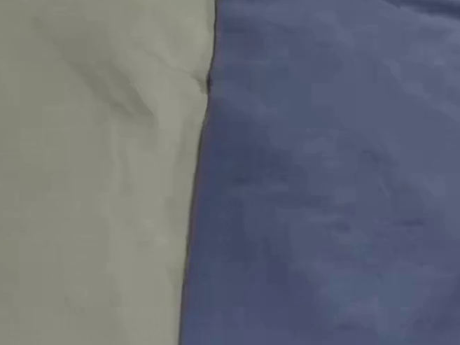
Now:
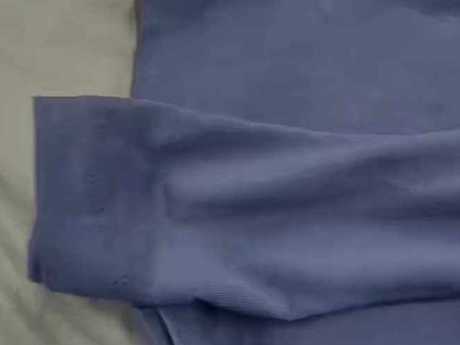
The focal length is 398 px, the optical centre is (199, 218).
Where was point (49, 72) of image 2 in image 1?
[156, 15]
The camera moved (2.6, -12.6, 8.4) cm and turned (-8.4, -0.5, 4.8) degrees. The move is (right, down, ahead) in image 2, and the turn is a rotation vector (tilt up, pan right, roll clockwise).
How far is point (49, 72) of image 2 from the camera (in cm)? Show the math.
Match in image 1: (156, 15)
Lens distortion: too large to triangulate
Depth by eye: about 17.7 cm
